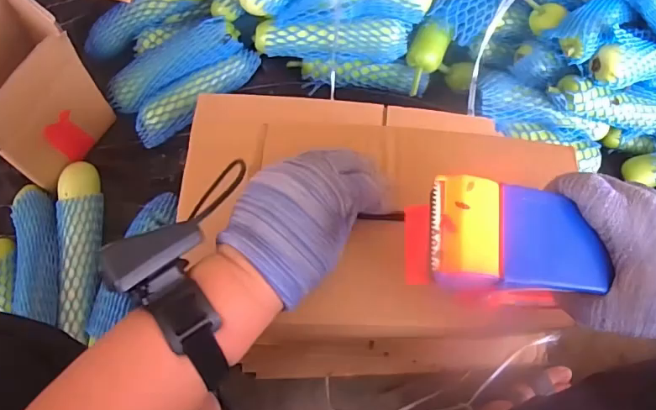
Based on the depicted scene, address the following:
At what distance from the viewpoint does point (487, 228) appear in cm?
27.5

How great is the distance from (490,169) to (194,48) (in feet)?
1.846

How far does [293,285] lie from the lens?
0.332 m

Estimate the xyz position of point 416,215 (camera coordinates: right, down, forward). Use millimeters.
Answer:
(53, 6, 307)

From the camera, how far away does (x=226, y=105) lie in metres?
0.692

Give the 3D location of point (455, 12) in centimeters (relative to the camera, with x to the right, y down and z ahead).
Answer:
(18.4, -31.4, 77.1)

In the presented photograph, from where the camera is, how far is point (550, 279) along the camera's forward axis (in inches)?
10.60

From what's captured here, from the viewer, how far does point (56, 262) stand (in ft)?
2.312

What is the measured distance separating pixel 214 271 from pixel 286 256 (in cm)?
4.8

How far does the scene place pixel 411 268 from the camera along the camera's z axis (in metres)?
0.299

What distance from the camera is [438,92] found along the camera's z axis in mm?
854

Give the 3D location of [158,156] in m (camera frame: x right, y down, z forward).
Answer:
(-0.283, -0.088, 0.826)

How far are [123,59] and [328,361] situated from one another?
66.7 centimetres

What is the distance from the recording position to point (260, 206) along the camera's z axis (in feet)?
1.096

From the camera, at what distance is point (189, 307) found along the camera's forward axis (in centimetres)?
29.7
